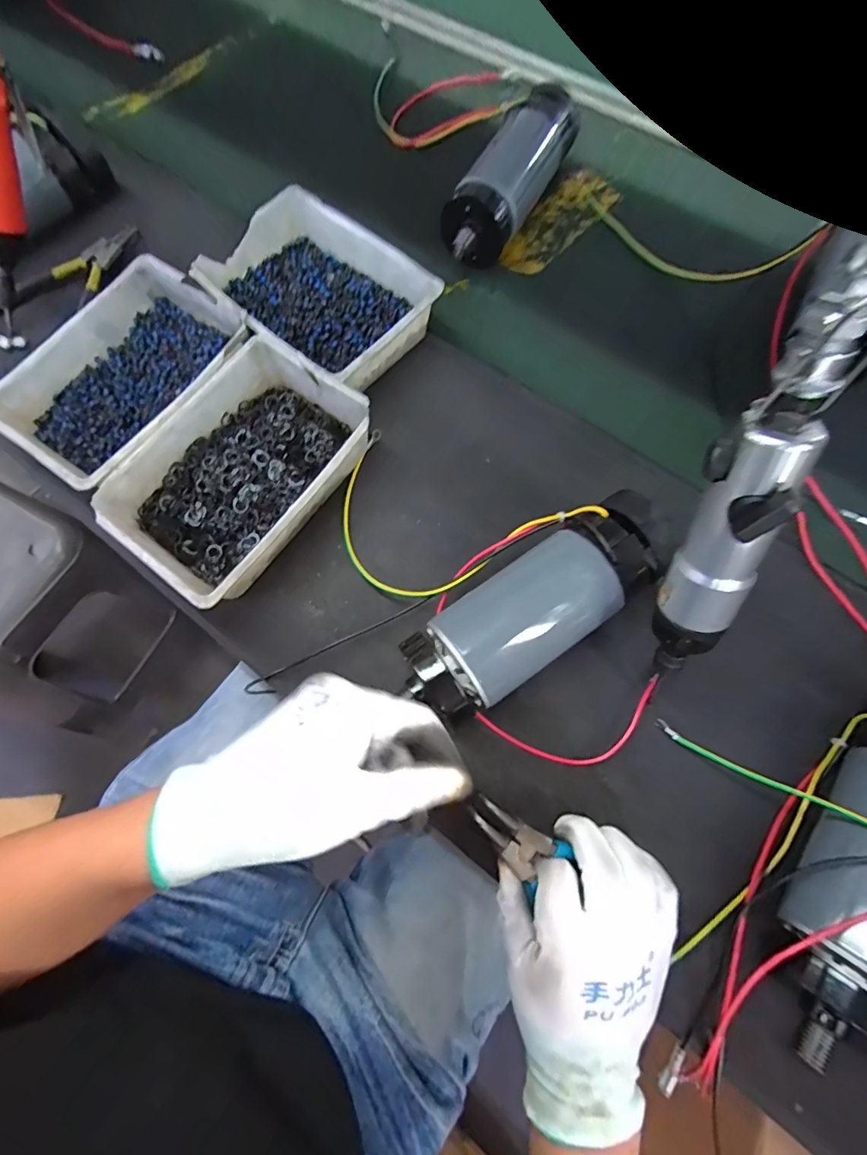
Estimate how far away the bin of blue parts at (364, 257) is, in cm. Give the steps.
Edges: (246, 228), (417, 344)
Physical size: about 19.4 cm
Size in the image = sqrt((417 - 246)^2 + (344 - 228)^2) = 207 px
Focal length: about 490 px
Distance = focal length * physical size / size in the image = 490 * 19.4 / 207 = 45.9 cm
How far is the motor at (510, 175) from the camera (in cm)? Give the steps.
Edges: (568, 93), (453, 255)
Physical size: about 21.0 cm
Size in the image = sqrt((568 - 453)^2 + (255 - 93)^2) = 199 px
Distance = focal length * physical size / size in the image = 490 * 21.0 / 199 = 51.7 cm
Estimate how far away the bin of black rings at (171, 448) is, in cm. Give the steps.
Edges: (328, 376), (154, 573)
Physical size: about 21.6 cm
Size in the image = sqrt((328 - 154)^2 + (573 - 376)^2) = 263 px
Distance = focal length * physical size / size in the image = 490 * 21.6 / 263 = 40.2 cm
